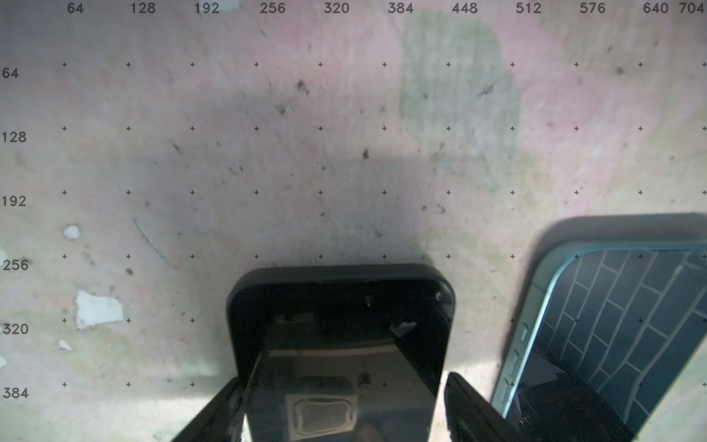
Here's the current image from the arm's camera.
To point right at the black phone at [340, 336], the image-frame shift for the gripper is up.
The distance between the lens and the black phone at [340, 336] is 3.2 inches.
